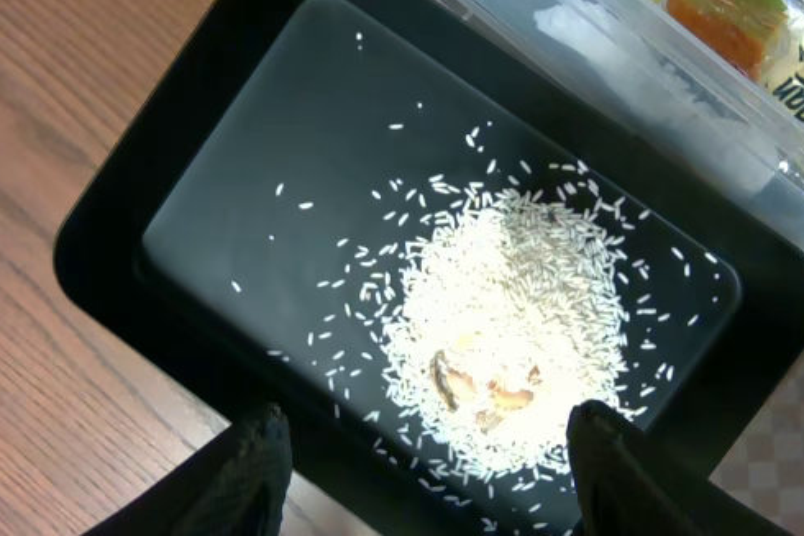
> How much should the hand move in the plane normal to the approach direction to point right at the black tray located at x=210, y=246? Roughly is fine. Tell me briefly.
Move the gripper 10 centimetres left and 4 centimetres down.
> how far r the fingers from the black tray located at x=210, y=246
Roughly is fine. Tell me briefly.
About 19 centimetres from the black tray located at x=210, y=246.
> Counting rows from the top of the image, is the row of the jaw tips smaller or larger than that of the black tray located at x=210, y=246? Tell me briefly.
The row number is larger for the jaw tips.
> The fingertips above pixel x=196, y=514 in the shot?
Yes.
